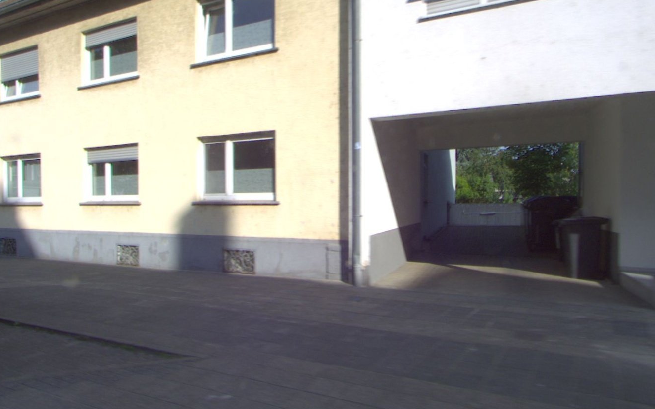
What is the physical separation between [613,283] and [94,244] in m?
10.9

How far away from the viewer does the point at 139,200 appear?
10882mm

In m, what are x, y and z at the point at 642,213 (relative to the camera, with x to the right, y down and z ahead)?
(4.98, 0.14, 7.82)

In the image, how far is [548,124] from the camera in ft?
37.1

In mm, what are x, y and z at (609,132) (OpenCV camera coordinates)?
(5069, -1247, 8903)

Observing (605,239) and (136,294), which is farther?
(605,239)

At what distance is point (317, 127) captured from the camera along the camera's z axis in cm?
861

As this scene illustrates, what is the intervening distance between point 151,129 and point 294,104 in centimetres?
374

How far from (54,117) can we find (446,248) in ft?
36.9

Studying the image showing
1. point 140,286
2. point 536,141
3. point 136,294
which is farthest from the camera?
point 536,141

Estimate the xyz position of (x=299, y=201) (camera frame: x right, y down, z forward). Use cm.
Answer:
(-51, -6, 881)

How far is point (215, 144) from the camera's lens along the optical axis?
9997 mm

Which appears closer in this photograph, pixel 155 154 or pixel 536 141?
pixel 155 154

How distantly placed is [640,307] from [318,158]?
205 inches

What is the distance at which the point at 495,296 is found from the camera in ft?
23.0

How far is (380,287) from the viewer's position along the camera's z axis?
7.78m

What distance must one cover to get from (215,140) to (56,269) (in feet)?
14.7

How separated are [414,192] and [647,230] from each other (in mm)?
5244

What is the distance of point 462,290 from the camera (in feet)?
24.6

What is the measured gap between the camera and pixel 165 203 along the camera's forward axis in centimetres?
1046

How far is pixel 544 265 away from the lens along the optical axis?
10.4 m

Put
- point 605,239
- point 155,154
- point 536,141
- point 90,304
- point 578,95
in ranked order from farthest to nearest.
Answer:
1. point 536,141
2. point 155,154
3. point 605,239
4. point 90,304
5. point 578,95

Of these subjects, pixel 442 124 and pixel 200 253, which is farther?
pixel 442 124
